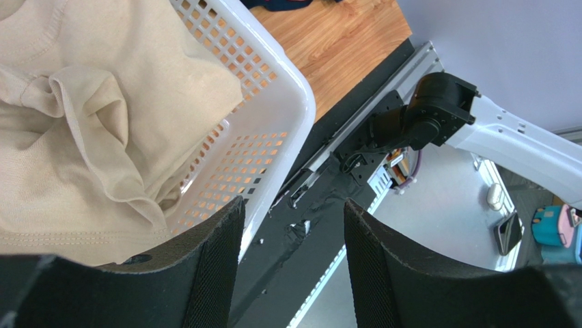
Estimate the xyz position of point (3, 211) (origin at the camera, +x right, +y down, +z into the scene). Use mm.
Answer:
(-166, 25, 166)

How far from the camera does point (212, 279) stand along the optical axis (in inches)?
3.63

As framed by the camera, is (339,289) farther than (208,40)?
Yes

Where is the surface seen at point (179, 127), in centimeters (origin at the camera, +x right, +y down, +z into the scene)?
(-8.6, -2.9, 21.7)

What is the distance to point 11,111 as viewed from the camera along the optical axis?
181 millimetres

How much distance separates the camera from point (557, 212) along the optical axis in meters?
3.156

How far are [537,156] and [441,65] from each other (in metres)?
0.386

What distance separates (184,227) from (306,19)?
346 millimetres

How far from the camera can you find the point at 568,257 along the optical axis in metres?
3.017

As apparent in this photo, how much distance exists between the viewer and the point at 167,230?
17.5 centimetres

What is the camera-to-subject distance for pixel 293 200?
38.0 centimetres

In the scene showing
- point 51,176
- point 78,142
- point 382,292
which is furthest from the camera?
point 51,176

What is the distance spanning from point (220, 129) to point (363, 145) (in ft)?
0.741

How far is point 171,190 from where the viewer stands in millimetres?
271

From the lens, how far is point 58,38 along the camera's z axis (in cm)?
20.5

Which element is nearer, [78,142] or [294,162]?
[78,142]

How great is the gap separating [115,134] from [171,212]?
0.302ft

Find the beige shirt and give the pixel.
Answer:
(82, 116)
